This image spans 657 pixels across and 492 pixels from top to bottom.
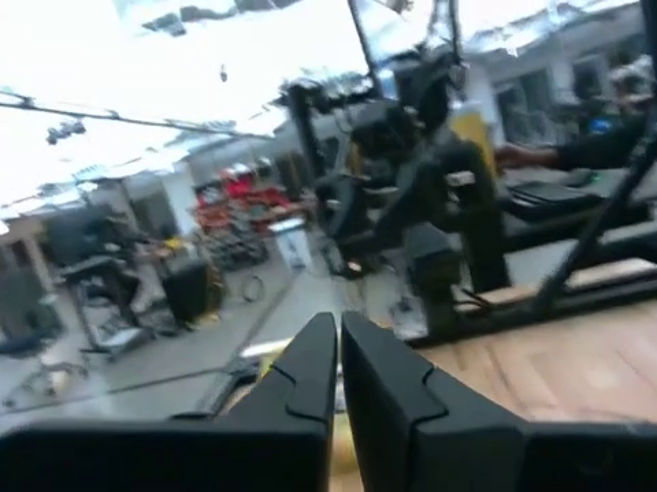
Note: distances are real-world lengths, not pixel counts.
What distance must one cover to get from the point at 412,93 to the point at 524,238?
0.65m

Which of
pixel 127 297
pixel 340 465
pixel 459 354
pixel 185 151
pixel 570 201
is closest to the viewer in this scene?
pixel 340 465

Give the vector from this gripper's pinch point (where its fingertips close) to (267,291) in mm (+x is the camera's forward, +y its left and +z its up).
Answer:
(4960, 712, -507)

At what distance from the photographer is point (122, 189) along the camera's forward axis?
17.280ft

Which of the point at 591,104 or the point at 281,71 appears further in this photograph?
the point at 281,71

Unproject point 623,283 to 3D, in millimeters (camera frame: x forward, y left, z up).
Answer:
(685, -437, -56)

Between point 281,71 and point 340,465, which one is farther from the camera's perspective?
point 281,71

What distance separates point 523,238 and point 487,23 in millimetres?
3958

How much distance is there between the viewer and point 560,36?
14.013 feet

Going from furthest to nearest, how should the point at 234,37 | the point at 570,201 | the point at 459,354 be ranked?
the point at 234,37, the point at 570,201, the point at 459,354

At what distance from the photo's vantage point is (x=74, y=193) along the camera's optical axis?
16.818 ft

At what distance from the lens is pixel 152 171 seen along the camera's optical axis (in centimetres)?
536.5

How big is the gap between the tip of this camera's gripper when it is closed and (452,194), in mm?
337

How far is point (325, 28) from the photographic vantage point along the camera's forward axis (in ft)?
15.45

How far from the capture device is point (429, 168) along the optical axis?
0.41 m

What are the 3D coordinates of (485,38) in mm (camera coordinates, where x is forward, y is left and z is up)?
(4283, -1468, 1956)

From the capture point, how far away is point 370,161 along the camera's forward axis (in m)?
0.47

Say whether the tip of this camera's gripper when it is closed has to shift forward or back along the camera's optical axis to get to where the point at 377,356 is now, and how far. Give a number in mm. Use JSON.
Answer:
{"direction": "back", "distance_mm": 29}

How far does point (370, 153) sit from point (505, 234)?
66.2 centimetres

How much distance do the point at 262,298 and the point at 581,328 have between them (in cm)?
441.1

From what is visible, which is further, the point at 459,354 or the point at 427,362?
the point at 459,354

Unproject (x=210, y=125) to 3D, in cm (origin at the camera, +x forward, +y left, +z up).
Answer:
(530.0, 144.4, 147.0)

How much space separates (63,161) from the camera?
16.524ft

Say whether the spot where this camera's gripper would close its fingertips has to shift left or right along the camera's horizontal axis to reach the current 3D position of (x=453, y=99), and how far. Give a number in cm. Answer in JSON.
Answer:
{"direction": "right", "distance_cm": 13.1}

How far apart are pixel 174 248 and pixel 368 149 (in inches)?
198.36

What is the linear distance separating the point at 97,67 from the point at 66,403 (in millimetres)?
3504

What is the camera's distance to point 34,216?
500.8 cm
